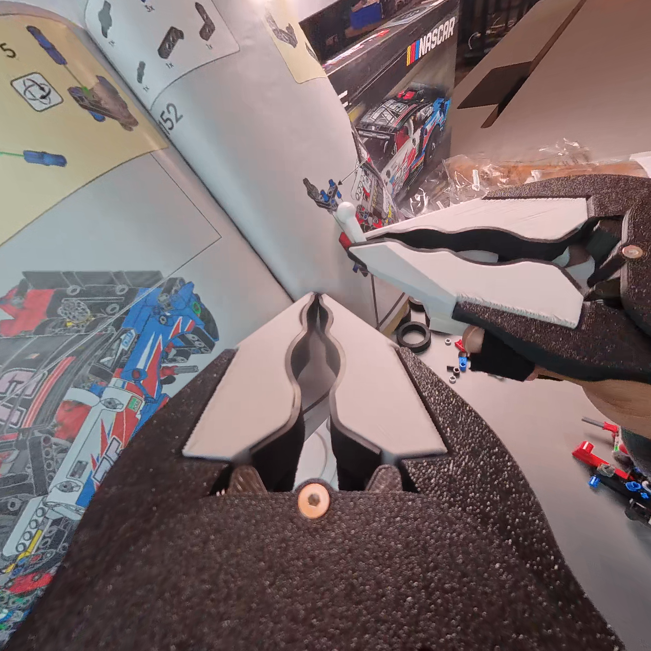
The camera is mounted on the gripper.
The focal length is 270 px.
**Is point column 143, row 429 farther from the camera than point column 605, row 280, or is it the other way around?**
point column 605, row 280

**Is point column 576, row 143 farther from the camera than point column 244, row 549, or is it the other way around?**
point column 576, row 143

**Is point column 108, row 124 farther from the camera than point column 524, row 115, or is it the other way around?**
point column 524, row 115

**Taking depth into account, what's the distance between point column 576, row 143 and point column 605, row 280 (meters)? No need to be exact. Number only.**
0.51

**From the camera, how far is point column 384, row 25 (meters)? No need to be exact. Number only.**
0.36

**What's the length of the vector from point column 244, row 549 to point column 108, row 124 (meters)? No need to be exact. Number only.**
0.14

**Estimate the true distance between point column 384, row 25 and point column 524, row 115. (in meters) No need to be exact. Number only.**
0.40

